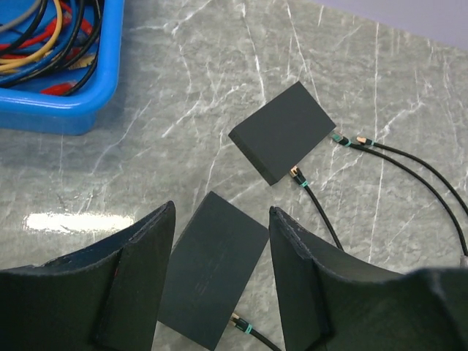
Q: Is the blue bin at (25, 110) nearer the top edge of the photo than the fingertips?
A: Yes.
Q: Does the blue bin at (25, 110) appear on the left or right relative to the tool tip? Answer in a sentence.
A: In the photo, the blue bin at (25, 110) is found to the left of the gripper.
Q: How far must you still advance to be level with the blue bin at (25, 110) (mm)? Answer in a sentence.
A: Measured along the approach axis, the fingertips are short of the blue bin at (25, 110) by 107 mm.
